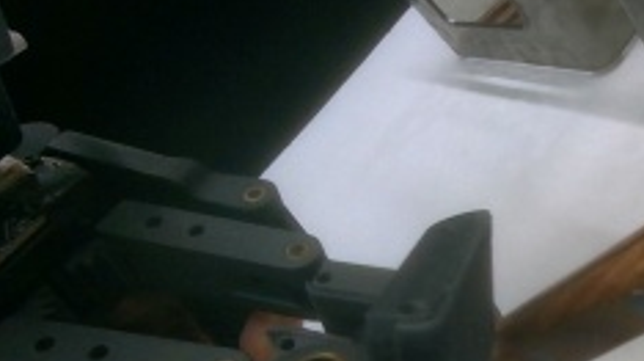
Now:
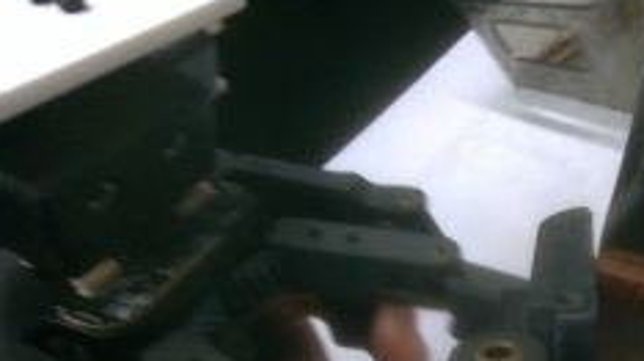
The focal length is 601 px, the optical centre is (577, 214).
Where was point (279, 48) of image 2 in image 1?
[209, 41]
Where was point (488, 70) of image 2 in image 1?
[432, 42]
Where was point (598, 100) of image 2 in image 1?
[543, 59]
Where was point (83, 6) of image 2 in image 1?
moved
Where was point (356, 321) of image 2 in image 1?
moved
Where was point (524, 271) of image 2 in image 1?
hidden
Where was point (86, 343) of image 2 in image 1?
out of view
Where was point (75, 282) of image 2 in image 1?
out of view
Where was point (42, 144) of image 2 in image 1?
out of view
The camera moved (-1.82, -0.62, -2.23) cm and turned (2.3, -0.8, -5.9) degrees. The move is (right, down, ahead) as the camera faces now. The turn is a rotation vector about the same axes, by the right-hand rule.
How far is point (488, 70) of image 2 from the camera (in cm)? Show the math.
In image 1: (432, 42)
Lens distortion: small
Without the rotation = (432, 42) rotated by (-2.3, 0.8, 5.9) degrees = (459, 55)
Shift in x = 459 − 488 = -29 px
Pixels from centre = 459 − 577 = -118 px
Depth = (focal length × move right − pixels from centre × move ahead) ÷ shift = (601 × (-1.82) − (-118) × (-2.23)) ÷ (-29) = (-1093.82 − 263.14) ÷ (-29) = -1356.96 ÷ (-29) = 46.8 cm
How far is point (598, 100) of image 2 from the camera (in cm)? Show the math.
In image 1: (543, 59)
Lens distortion: small
Without the rotation = (543, 59) rotated by (-2.3, 0.8, 5.9) degrees = (566, 82)
Shift in x = 566 − 598 = -32 px
Pixels from centre = 566 − 577 = -11 px
Depth = (focal length × move right − pixels from centre × move ahead) ÷ shift = (601 × (-1.82) − (-11) × (-2.23)) ÷ (-32) = (-1093.82 − 24.53) ÷ (-32) = -1118.35 ÷ (-32) = 34.9 cm
